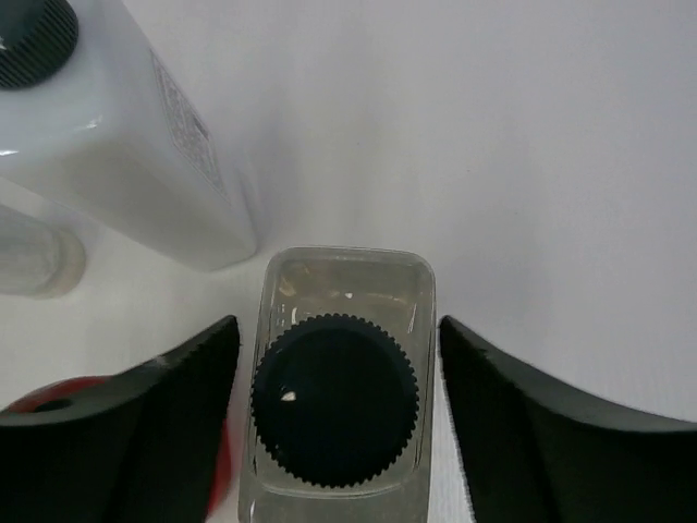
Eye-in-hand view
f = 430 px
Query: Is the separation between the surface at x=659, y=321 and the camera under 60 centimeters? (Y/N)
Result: Y
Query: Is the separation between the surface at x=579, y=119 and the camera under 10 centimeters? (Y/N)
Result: N
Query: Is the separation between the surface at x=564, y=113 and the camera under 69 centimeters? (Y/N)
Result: Y
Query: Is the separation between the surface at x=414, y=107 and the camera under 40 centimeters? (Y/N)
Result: Y
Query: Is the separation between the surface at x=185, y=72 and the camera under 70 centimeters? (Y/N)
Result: Y
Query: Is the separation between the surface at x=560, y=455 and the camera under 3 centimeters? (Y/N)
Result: N
